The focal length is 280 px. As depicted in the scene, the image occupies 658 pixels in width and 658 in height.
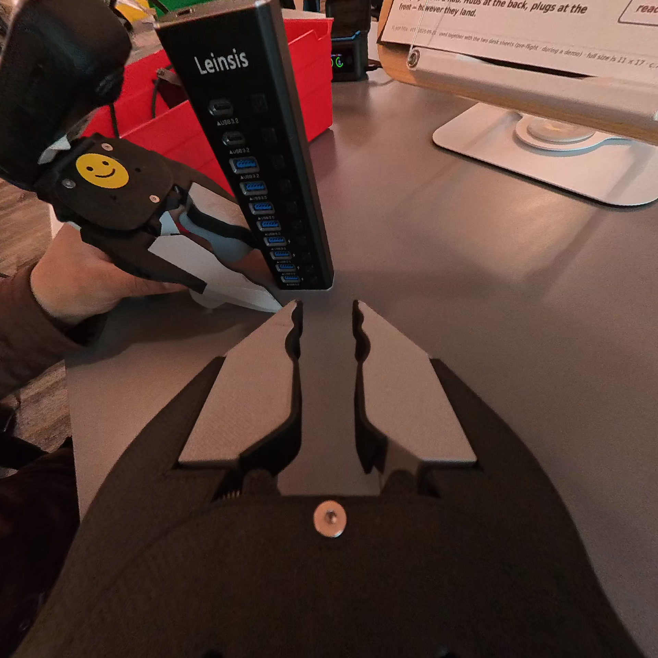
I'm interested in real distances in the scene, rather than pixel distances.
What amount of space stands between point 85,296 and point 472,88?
0.348m

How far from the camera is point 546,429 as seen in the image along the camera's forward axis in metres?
0.160

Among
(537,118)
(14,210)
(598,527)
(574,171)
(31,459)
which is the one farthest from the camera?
(14,210)

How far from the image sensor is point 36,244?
1.811 meters

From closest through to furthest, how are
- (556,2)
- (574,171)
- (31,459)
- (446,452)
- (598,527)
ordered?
(446,452)
(598,527)
(556,2)
(574,171)
(31,459)

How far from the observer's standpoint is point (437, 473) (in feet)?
0.201

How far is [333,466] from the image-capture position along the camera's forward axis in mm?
168

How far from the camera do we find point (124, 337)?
24.9cm

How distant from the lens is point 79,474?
0.188 meters

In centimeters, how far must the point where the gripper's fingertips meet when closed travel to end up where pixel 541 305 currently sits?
16.3

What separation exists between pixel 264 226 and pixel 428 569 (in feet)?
0.628

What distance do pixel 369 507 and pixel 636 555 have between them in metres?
0.170

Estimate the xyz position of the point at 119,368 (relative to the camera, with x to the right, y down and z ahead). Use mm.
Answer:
(-176, 33, 232)

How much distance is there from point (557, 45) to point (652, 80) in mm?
63

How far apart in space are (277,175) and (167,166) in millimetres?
102

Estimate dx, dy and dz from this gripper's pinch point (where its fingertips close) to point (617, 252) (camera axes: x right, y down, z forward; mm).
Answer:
(224, -45, 61)

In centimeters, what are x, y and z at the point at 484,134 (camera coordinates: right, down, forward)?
(18.1, -22.7, 32.2)

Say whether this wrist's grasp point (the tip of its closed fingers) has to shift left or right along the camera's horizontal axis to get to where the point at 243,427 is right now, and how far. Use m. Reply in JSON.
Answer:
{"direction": "left", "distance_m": 0.021}

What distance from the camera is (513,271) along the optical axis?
220 mm

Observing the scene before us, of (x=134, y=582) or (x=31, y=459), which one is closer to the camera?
(x=134, y=582)

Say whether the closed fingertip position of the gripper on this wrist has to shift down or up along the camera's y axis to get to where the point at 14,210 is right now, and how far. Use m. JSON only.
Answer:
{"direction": "up", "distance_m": 0.898}

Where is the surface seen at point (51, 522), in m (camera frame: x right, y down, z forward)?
(-0.253, 0.177, 0.252)

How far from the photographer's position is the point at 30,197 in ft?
7.324

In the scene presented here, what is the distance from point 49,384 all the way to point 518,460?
1.701 m

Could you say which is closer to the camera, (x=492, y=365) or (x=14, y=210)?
(x=492, y=365)

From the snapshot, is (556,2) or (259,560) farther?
(556,2)

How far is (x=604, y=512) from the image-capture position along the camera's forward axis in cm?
13.7
